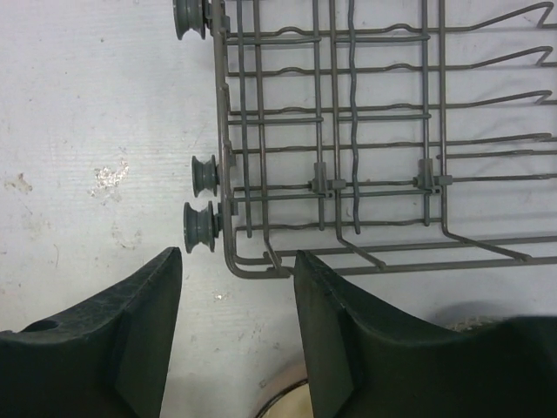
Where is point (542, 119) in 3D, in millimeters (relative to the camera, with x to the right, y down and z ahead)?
(208, -71, 317)

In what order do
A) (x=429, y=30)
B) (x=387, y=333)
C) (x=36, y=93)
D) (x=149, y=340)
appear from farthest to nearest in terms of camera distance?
(x=429, y=30) > (x=36, y=93) > (x=149, y=340) > (x=387, y=333)

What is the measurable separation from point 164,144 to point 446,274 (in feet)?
0.818

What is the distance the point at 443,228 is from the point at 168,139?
0.748 feet

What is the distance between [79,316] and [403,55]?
0.297 meters

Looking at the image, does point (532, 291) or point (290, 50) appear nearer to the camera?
point (290, 50)

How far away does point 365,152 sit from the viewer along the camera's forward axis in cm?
30.1

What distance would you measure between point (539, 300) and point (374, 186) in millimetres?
170

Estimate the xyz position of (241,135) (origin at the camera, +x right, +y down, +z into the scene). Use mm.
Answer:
(-29, -56, 288)

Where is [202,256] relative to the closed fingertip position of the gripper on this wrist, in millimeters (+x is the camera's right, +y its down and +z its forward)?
(-44, 19, 146)

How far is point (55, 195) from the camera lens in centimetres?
27.7

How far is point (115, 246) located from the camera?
28.6 cm

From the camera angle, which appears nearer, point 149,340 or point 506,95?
point 149,340

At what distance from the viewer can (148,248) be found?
0.949 feet

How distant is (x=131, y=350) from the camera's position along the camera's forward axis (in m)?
0.077

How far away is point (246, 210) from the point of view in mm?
289

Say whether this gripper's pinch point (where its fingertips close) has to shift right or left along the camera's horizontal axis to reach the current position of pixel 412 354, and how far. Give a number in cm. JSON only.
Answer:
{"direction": "right", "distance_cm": 3.3}

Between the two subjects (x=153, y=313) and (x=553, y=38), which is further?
(x=553, y=38)

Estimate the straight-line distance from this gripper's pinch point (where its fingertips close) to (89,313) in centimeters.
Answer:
7.4

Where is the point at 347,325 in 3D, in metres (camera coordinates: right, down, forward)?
(0.014, 0.023, 0.077)

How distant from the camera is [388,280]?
0.314 meters

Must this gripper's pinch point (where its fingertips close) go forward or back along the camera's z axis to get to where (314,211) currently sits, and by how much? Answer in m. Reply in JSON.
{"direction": "forward", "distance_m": 0.153}

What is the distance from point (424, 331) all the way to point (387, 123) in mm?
253

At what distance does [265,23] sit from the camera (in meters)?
0.284

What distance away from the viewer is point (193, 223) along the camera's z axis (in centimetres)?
20.7

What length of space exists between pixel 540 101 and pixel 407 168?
0.385ft

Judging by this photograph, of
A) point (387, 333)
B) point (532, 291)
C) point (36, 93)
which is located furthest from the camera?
point (532, 291)
